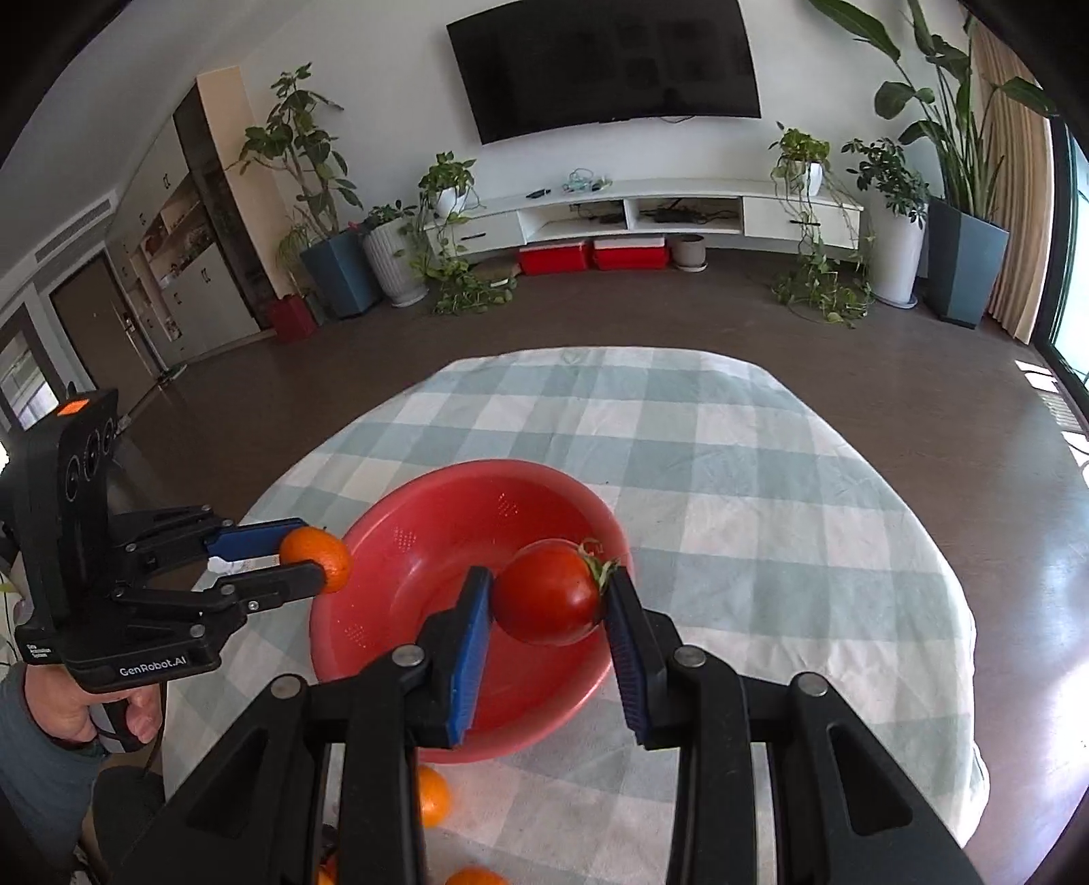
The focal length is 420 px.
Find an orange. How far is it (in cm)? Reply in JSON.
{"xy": [307, 542], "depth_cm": 17.5}
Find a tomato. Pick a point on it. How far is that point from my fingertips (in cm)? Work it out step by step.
Where the fingertips would meet: pixel (548, 588), depth ~ 12.9 cm
Tomato: pixel (546, 597), depth ~ 10.6 cm
Forward = object depth - fingertip depth = 10.6 - 12.9 = -2.3 cm
Right of the fingertips ~ -0.1 cm
Down from the fingertips ~ -0.4 cm
Straight-line distance = sqrt(forward**2 + right**2 + down**2) = sqrt((-2.3)**2 + (-0.1)**2 + (-0.4)**2) = 2.3 cm
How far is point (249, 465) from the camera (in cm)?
147.8
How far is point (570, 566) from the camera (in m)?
0.109
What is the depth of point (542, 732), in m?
0.157
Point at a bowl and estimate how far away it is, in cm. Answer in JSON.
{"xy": [467, 515], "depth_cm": 29.6}
